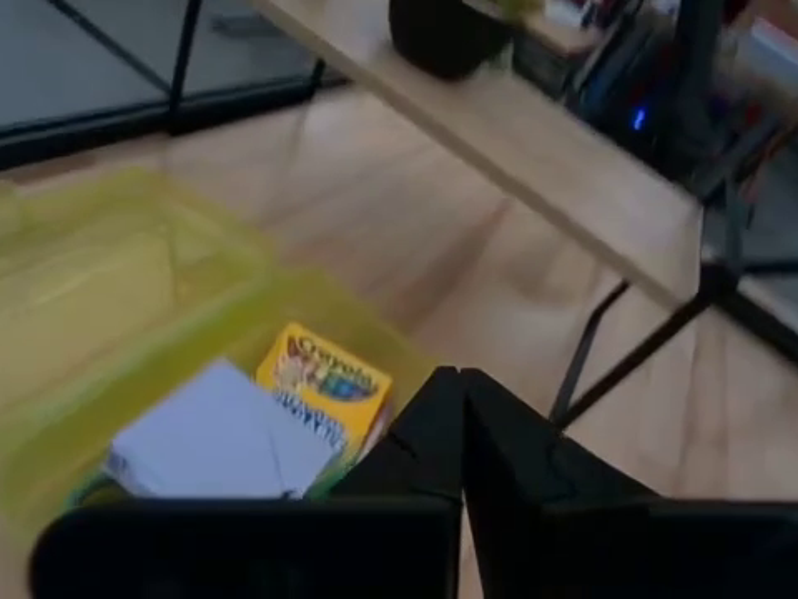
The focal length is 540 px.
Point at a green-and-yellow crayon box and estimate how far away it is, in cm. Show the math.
Pixel: (326, 385)
Opposite edges: (263, 359), (371, 422)
Size in the image = √((371 − 263)² + (422 − 359)²) = 125 px
Actual size ≈ 7.2 cm
Depth = focal length × actual size / size in the image = 540 × 7.2 / 125 = 31.1 cm
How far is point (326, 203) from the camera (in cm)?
48.1
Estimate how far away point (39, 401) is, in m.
0.25
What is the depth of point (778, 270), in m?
0.65
